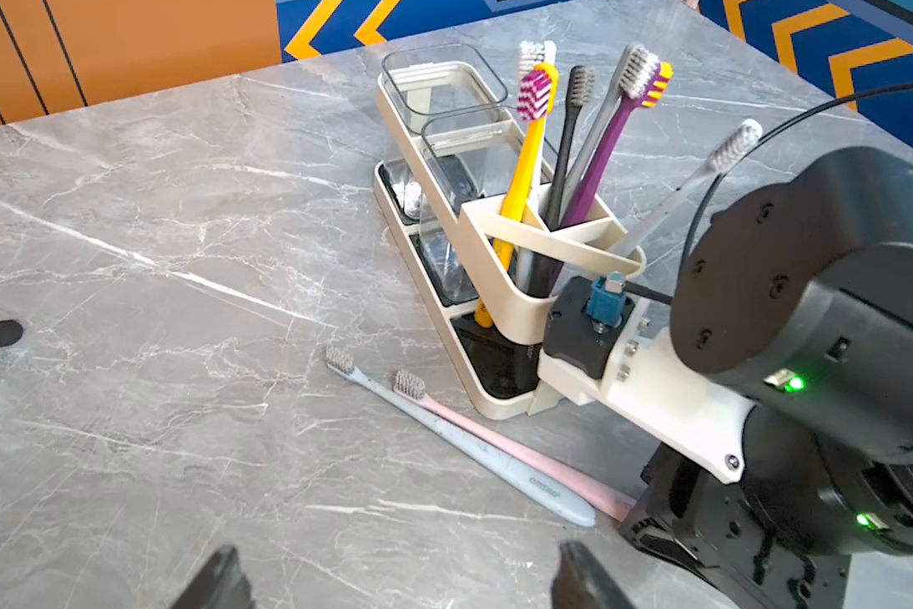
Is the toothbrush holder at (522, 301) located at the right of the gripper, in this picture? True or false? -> True
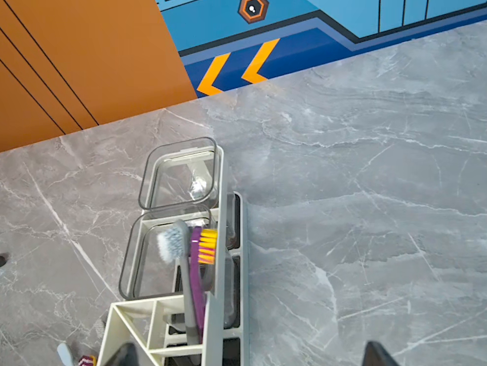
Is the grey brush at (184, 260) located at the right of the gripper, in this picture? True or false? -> False
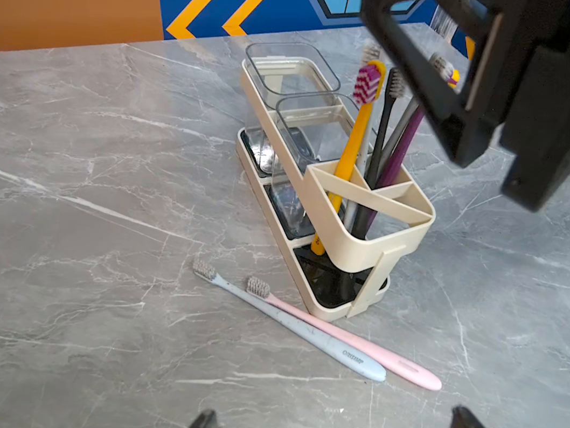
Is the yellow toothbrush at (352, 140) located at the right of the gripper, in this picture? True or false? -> True
